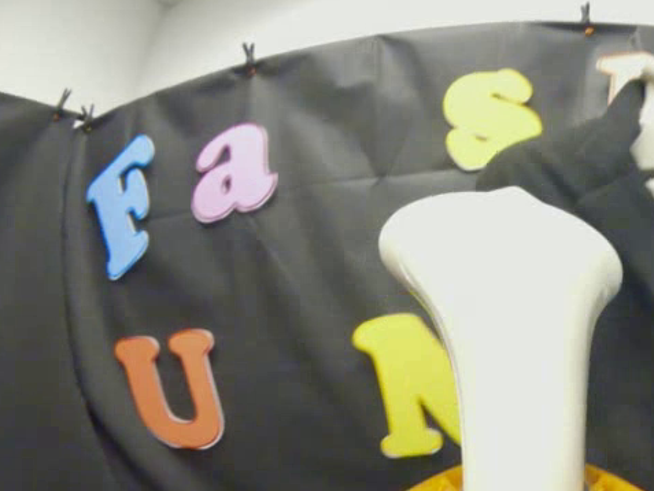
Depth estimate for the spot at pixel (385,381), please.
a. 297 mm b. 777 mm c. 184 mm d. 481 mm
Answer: b
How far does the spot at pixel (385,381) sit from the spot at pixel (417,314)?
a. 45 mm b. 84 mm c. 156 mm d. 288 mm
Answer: c
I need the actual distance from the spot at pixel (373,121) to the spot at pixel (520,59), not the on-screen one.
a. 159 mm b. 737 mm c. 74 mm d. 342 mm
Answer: d
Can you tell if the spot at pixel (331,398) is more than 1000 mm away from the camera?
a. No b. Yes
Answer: a
